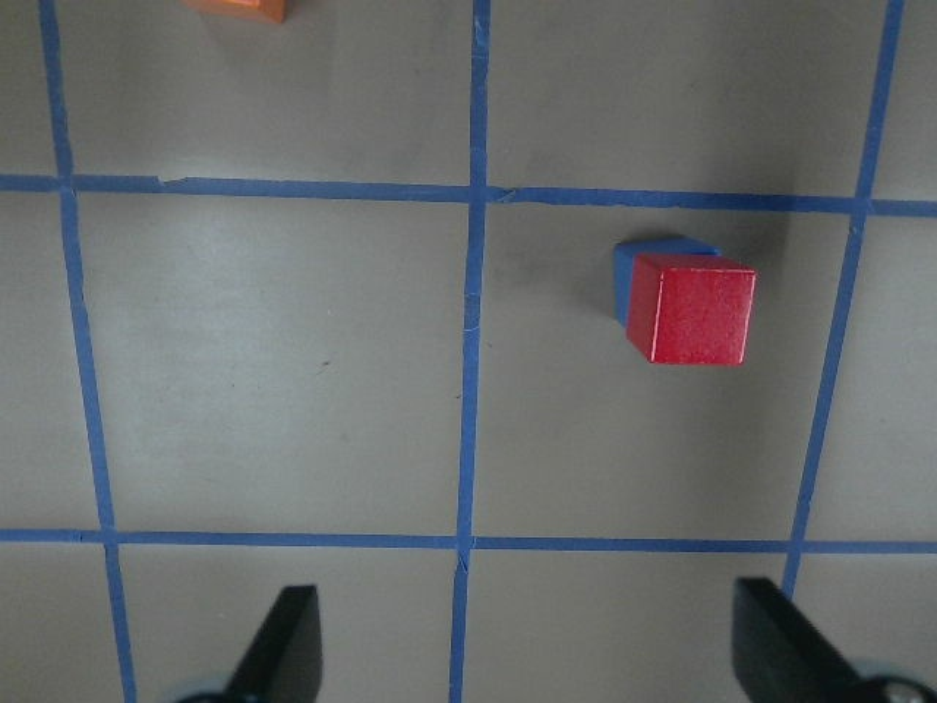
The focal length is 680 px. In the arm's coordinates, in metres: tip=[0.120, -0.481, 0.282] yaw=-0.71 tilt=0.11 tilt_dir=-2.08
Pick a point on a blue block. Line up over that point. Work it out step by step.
Blue block: at (678, 245)
Where the gripper would land: (480, 344)
Gap right in the picture ≈ 0.116 m
Gap up in the picture ≈ 0.063 m
Picture right, in the arm's axes = (cos(yaw), sin(yaw)) = (cos(-0.71), sin(-0.71)) = (0.758, -0.652)
Picture up, in the arm's axes = (-sin(yaw), cos(yaw)) = (0.652, 0.758)
Move = gap right * picture right + gap up * picture up = 0.116 * (0.758, -0.652) + 0.063 * (0.652, 0.758) = (0.129, -0.028) m
New position = tip + move = (0.120, -0.481) + (0.129, -0.028) = (0.249, -0.509) m
Distance to move = sqrt(0.129^2 + (-0.028)^2) = 0.132 m
Lined up before the move (within 0.02 m)? 0.132 >= 0.02, so no
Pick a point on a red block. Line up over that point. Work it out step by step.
Red block: at (691, 299)
Where the gripper would land: (480, 344)
Gap right in the picture ≈ 0.104 m
Gap up in the picture ≈ 0.040 m
Picture right, in the arm's axes = (cos(yaw), sin(yaw)) = (cos(-0.71), sin(-0.71)) = (0.758, -0.652)
Picture up, in the arm's axes = (-sin(yaw), cos(yaw)) = (0.652, 0.758)
Move = gap right * picture right + gap up * picture up = 0.104 * (0.758, -0.652) + 0.040 * (0.652, 0.758) = (0.105, -0.037) m
New position = tip + move = (0.120, -0.481) + (0.105, -0.037) = (0.225, -0.518) m
Distance to move = sqrt(0.105^2 + (-0.037)^2) = 0.111 m
Lined up before the move (within 0.02 m)? 0.111 >= 0.02, so no
